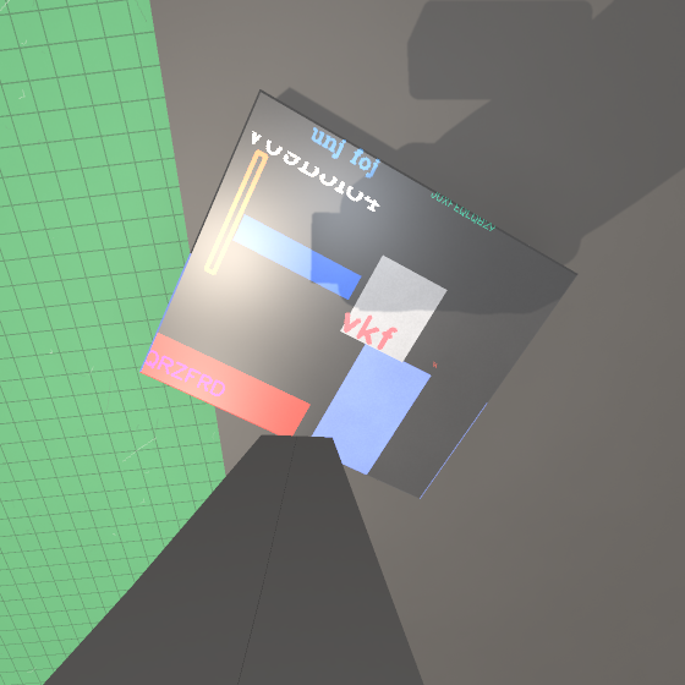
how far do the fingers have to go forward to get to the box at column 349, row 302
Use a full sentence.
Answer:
Measured along the approach axis, the fingertips are short of the box by 9.2 cm.
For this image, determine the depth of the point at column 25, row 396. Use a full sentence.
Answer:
The depth at the point at column 25, row 396 is 23.0 cm.
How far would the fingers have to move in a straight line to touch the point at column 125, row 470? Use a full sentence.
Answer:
Measured from the fingertips, the point at column 125, row 470 is 18.2 cm away.
